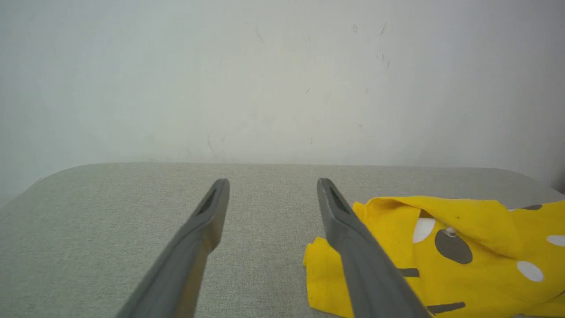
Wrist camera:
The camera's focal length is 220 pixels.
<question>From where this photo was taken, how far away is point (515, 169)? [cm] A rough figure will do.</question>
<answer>71 centimeters</answer>
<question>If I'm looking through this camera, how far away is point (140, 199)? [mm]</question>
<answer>312 millimeters</answer>
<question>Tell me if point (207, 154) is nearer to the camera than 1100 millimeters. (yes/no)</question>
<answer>Yes</answer>
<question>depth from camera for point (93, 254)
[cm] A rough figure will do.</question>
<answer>23 centimeters</answer>
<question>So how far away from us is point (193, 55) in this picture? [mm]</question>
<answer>446 millimeters</answer>
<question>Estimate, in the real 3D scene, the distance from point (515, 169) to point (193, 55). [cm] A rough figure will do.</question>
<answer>107 centimeters</answer>
